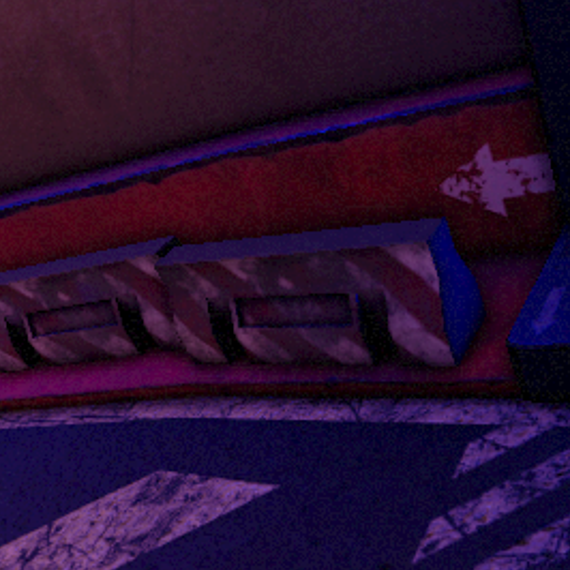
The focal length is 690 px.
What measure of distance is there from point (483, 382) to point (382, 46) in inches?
118

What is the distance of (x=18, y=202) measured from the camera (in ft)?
26.0

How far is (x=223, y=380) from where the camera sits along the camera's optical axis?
5.55m

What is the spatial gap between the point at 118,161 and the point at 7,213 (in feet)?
4.33

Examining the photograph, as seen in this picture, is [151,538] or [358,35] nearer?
[151,538]

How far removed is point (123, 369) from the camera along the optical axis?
6.47 meters

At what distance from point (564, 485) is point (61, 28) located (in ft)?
20.1

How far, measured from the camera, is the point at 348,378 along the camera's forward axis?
15.9 feet

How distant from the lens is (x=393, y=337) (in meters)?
4.55

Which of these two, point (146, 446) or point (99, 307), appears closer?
point (146, 446)

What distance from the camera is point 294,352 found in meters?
5.20

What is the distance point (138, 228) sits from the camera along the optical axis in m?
7.34

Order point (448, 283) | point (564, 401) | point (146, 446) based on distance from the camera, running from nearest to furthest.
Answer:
point (564, 401) → point (448, 283) → point (146, 446)

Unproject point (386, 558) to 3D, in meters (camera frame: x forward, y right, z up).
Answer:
(3.46, 0.54, -1.45)

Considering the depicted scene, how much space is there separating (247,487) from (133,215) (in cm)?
362

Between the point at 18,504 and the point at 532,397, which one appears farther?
the point at 18,504

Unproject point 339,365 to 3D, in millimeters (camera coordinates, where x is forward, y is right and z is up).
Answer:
(5011, 427, -608)

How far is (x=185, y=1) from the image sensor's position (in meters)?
6.43

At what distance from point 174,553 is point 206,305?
2011 mm

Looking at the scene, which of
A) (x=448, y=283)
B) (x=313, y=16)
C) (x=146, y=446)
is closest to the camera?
(x=448, y=283)

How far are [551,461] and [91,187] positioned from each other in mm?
5360

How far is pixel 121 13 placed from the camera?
677 cm

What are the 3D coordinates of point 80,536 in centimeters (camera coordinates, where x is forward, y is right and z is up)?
(479, -134, -172)
